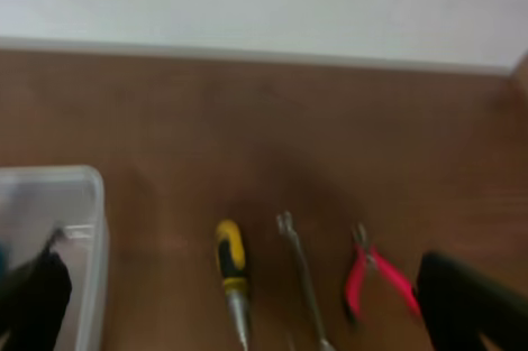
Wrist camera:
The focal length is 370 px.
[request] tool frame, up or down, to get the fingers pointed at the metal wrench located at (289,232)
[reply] Down.
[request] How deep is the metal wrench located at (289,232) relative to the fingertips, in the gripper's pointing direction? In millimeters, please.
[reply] 264 millimeters.
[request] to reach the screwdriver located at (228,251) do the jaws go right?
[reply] No.
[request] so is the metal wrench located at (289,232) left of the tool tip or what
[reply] No.
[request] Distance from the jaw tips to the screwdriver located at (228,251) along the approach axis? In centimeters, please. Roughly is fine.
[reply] 22 centimeters.
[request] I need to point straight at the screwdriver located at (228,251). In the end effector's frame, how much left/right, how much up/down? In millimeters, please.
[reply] Left: 12 millimeters, down: 175 millimeters.
